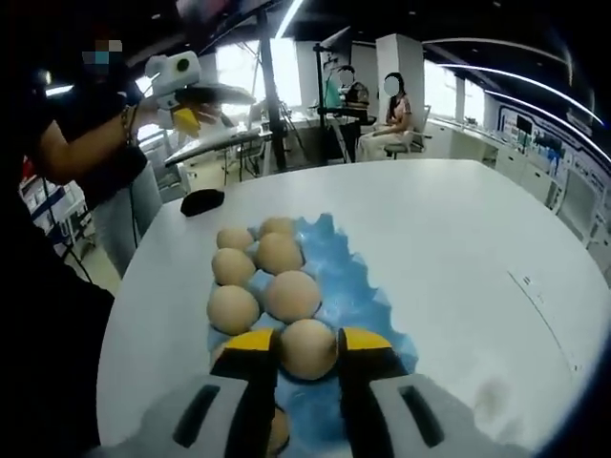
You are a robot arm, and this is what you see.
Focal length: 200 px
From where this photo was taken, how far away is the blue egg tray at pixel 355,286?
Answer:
The camera is 17.3 cm from the blue egg tray at pixel 355,286.
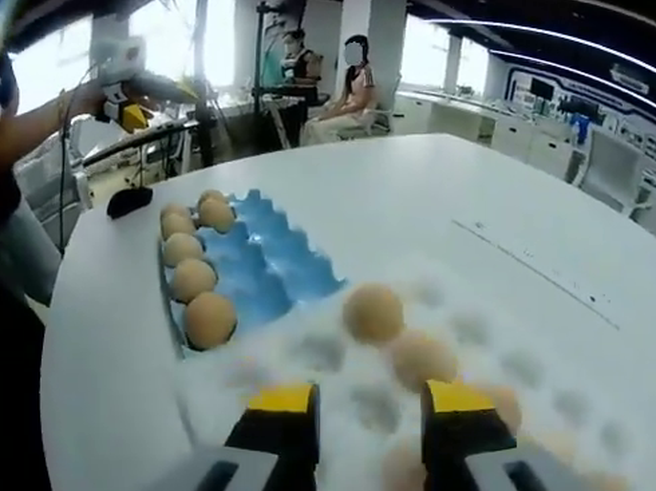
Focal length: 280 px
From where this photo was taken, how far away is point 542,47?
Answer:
The camera is 363.9 cm from point 542,47.
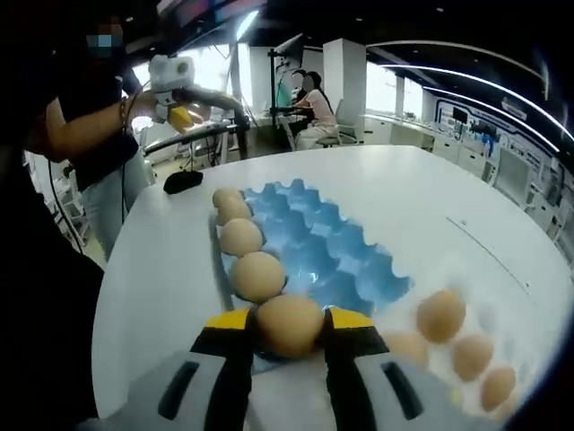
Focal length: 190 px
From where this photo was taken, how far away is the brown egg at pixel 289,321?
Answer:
The camera is 8.6 cm from the brown egg at pixel 289,321.
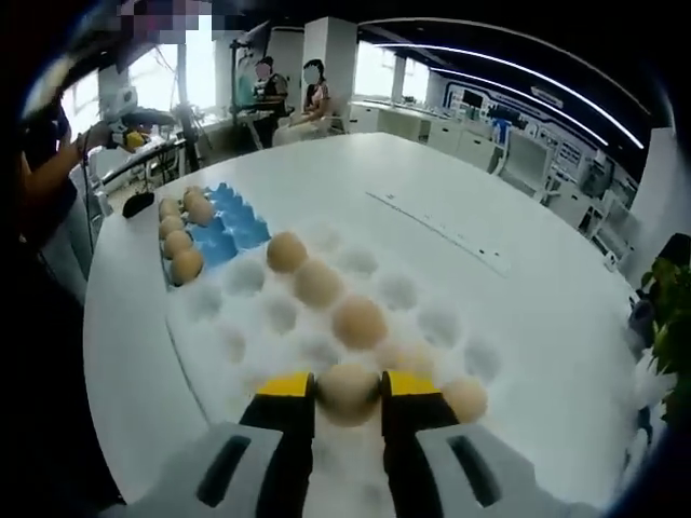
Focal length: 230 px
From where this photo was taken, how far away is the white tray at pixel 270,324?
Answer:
The camera is 15.7 cm from the white tray at pixel 270,324.
